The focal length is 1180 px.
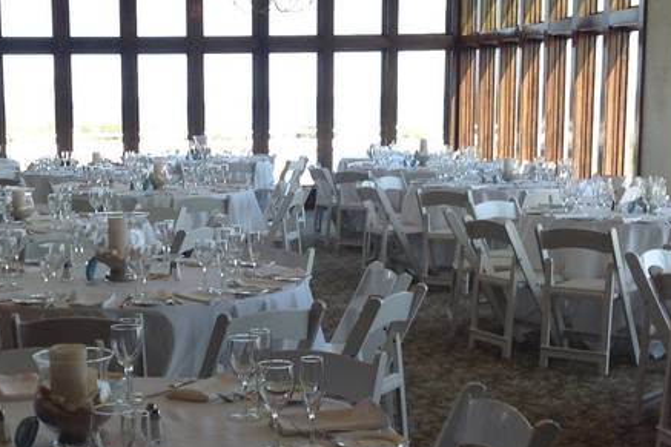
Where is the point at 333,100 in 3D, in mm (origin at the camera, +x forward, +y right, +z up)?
(18432, -36, 1905)

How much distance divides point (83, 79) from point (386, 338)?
13.8 meters

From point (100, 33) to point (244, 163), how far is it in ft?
14.9

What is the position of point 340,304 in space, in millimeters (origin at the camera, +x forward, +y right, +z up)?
(9844, 33, -677)

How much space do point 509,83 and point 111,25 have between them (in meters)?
6.11

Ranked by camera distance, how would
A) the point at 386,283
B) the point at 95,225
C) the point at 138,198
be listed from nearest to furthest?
1. the point at 386,283
2. the point at 95,225
3. the point at 138,198

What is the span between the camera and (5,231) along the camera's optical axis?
6.21 meters

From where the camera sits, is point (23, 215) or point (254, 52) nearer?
point (23, 215)

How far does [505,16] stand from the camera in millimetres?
16431

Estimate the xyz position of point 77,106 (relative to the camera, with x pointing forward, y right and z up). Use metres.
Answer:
(18.06, -4.00, 1.81)

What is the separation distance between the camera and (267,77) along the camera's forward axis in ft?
60.2

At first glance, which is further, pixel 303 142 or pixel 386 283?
pixel 303 142

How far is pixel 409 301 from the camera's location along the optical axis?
4.98 m

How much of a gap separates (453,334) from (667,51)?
4.49 m

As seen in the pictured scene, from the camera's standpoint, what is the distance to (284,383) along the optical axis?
321 centimetres

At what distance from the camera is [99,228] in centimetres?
664

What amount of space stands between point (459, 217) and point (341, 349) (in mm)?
3958

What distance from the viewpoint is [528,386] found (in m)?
7.23

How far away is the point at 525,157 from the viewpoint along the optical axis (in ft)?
52.2

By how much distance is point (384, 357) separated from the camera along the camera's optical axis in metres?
4.28

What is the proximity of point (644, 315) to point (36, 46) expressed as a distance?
41.5 ft

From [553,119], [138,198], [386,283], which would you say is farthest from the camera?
[553,119]

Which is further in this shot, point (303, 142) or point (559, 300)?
point (303, 142)
